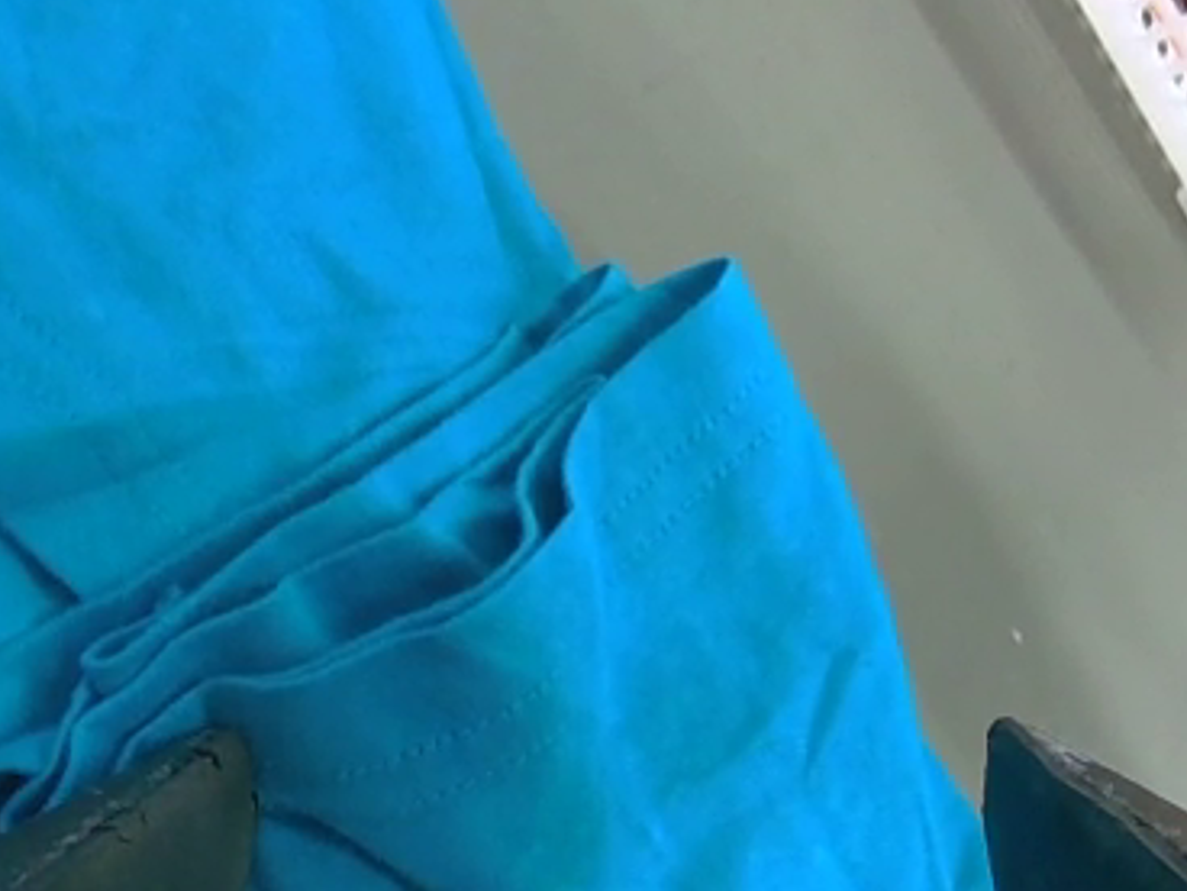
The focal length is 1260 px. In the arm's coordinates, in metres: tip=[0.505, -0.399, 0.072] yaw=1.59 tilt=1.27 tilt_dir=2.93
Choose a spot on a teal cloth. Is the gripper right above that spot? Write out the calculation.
Teal cloth: at (175, 385)
Spot straight below the gripper: (539, 778)
Offset right in the picture: about -0.049 m
Offset up in the picture: about 0.046 m
Picture right, in the arm's axes = (cos(yaw), sin(yaw)) = (cos(1.59), sin(1.59)) = (-0.019, 1.000)
Picture up, in the arm's axes = (-sin(yaw), cos(yaw)) = (-1.000, -0.019)
Move = offset right * picture right + offset up * picture up = -0.049 * (-0.019, 1.000) + 0.046 * (-1.000, -0.019) = (-0.045, -0.050) m
Target = tip + move = (0.505, -0.399) + (-0.045, -0.050) = (0.460, -0.449) m
Length of the move = sqrt((-0.045)^2 + (-0.050)^2) = 0.067 m
Lined up (within 0.02 m)? 0.067 >= 0.02, so no
